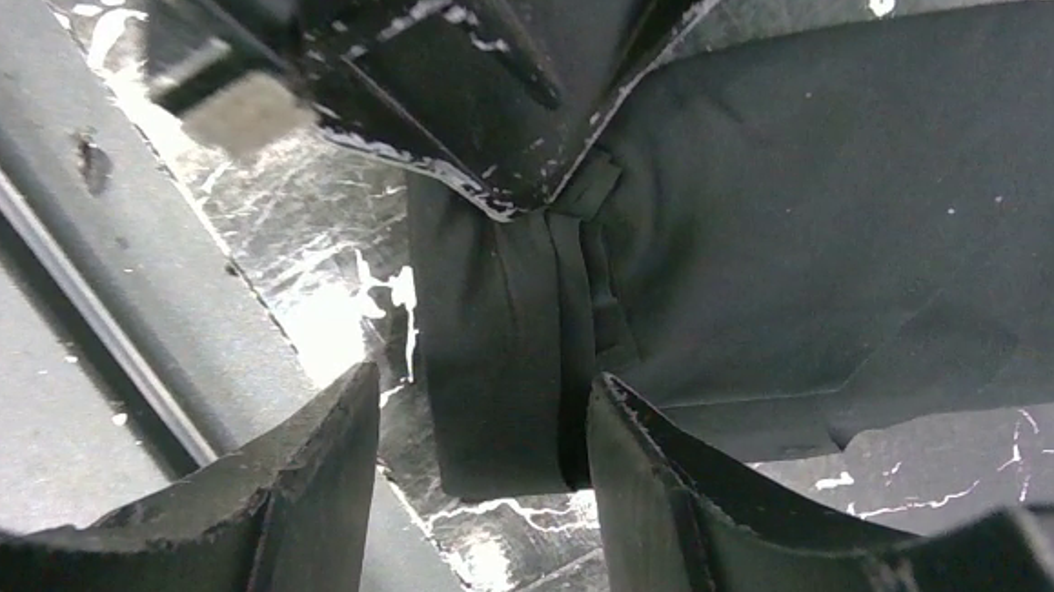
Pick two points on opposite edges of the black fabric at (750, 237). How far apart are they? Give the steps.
True size ~ 9.2 cm
Edge pixels: (724, 52), (781, 458)
Size in the image = sqrt((781 - 724)**2 + (458 - 52)**2) = 410 px
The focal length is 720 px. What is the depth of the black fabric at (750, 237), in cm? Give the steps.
Distance = focal length * true size / size in the image = 720 * 9.2 / 410 = 16.2 cm
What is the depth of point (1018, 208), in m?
0.153
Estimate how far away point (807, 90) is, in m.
0.150
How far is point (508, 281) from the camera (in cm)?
14.7
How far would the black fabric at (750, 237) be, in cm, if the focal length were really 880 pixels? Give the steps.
Distance = focal length * true size / size in the image = 880 * 9.2 / 410 = 19.7 cm
